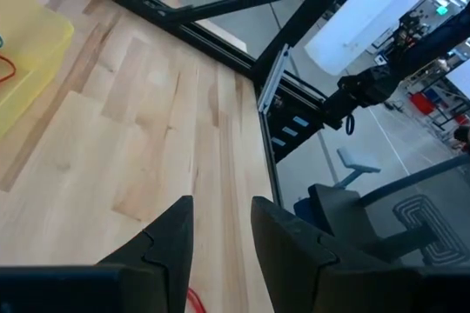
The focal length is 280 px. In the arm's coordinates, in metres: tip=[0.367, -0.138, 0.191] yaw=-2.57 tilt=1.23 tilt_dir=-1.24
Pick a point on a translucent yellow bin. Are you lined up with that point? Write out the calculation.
Translucent yellow bin: at (36, 30)
Spot straight below the gripper: below the image
Gap right in the image ≈ -0.146 m
Gap up in the image ≈ 0.250 m
Image right, in the arm's axes = (cos(yaw), sin(yaw)) = (cos(-2.57), sin(-2.57)) = (-0.841, -0.541)
Image up, in the arm's axes = (-sin(yaw), cos(yaw)) = (0.541, -0.841)
Move = gap right × image right + gap up × image up = -0.146 × (-0.841, -0.541) + 0.250 × (0.541, -0.841) = (0.258, -0.131) m
Target = tip + move = (0.367, -0.138) + (0.258, -0.131) = (0.625, -0.269) m
Distance to move = √(0.258² + (-0.131)²) = 0.289 m
Lined up (within 0.02 m)? 0.289 ≥ 0.02, so no
